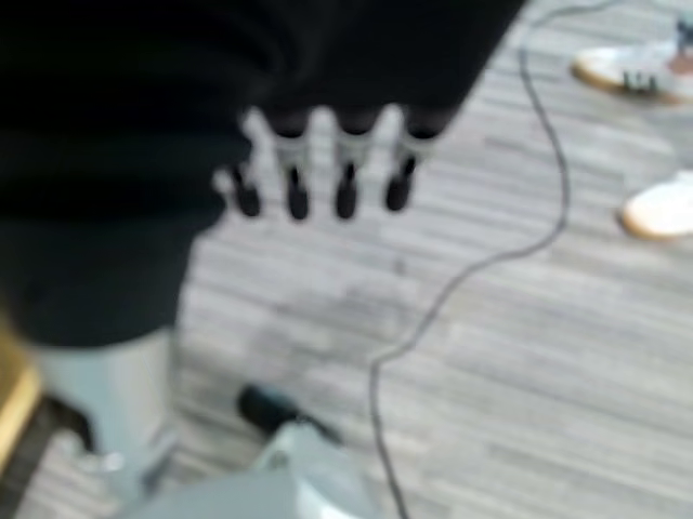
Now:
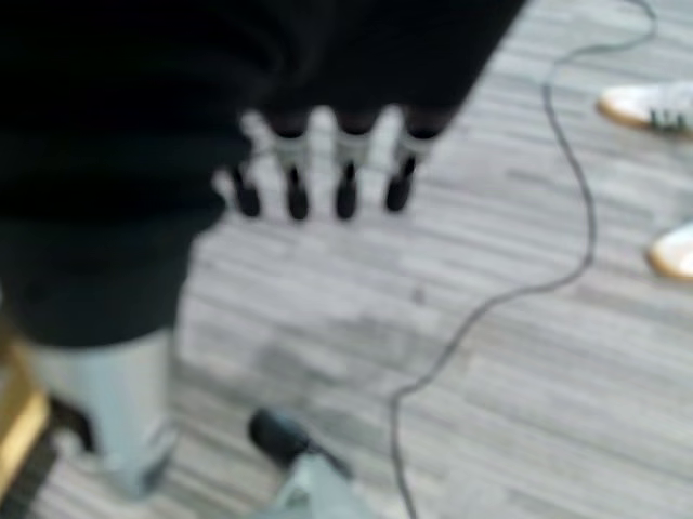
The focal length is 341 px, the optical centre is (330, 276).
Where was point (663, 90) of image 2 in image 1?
[636, 52]
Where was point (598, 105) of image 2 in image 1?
[573, 69]
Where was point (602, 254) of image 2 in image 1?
[576, 218]
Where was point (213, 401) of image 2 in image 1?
[202, 380]
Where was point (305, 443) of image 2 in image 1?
[293, 414]
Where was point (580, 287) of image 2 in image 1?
[554, 250]
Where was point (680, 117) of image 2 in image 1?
[652, 79]
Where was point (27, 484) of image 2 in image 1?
[20, 471]
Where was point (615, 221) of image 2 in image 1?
[588, 184]
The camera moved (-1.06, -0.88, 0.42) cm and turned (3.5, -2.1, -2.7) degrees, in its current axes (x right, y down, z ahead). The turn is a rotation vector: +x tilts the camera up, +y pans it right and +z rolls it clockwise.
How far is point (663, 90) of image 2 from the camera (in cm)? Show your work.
Match in image 1: (636, 52)
Lens distortion: small
With the camera's turn undone = (636, 52) rotated by (-3.5, 2.1, 2.7) degrees = (657, 88)
Shift in x = 657 − 663 = -6 px, too small to triangulate
Depth by eye ≈ 75.4 cm
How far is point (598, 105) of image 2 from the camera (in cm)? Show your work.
Match in image 1: (573, 69)
Lens distortion: small
With the camera's turn undone = (573, 69) rotated by (-3.5, 2.1, 2.7) degrees = (593, 103)
Shift in x = 593 − 598 = -5 px, too small to triangulate
Depth by eye ≈ 81.3 cm
